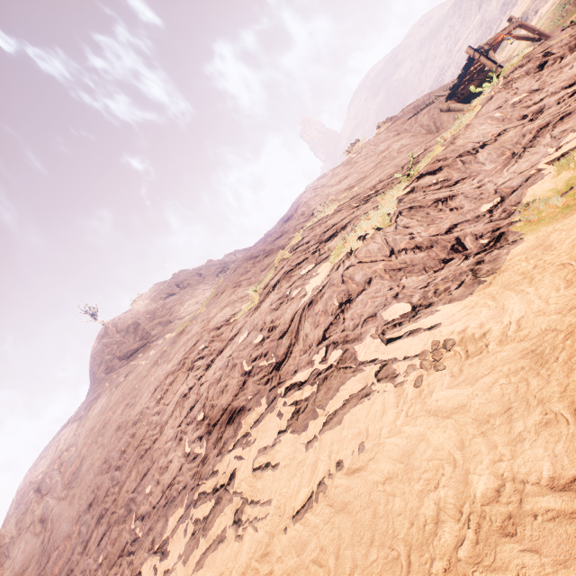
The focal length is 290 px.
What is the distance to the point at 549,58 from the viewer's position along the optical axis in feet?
23.7

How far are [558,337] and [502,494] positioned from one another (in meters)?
1.36

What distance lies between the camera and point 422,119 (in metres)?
15.3

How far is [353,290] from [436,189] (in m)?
3.19

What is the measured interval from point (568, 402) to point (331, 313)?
404cm

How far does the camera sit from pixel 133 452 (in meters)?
11.7

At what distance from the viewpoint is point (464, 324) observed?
135 inches

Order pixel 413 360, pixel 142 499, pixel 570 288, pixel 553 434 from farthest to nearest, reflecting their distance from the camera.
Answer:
1. pixel 142 499
2. pixel 413 360
3. pixel 570 288
4. pixel 553 434

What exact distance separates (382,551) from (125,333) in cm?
3456

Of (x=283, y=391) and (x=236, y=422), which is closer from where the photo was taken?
(x=283, y=391)

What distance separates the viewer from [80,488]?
14859 mm

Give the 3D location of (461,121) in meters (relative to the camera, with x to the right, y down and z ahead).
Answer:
(4.80, -4.62, 7.98)

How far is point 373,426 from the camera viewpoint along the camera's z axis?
3.28 m

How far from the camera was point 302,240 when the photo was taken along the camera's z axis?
35.9ft

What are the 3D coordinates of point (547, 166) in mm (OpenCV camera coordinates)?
(4261, -1987, 4727)

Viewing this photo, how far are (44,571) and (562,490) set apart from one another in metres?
21.6

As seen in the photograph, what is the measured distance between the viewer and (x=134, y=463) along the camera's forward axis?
1109 centimetres

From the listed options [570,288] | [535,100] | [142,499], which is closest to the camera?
[570,288]

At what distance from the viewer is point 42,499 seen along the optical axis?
1727 cm

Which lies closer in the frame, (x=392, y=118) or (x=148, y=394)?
(x=148, y=394)

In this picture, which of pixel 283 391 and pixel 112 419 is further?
pixel 112 419

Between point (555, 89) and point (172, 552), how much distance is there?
12.5m

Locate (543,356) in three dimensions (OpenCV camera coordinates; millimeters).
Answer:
(2033, 549, 2295)
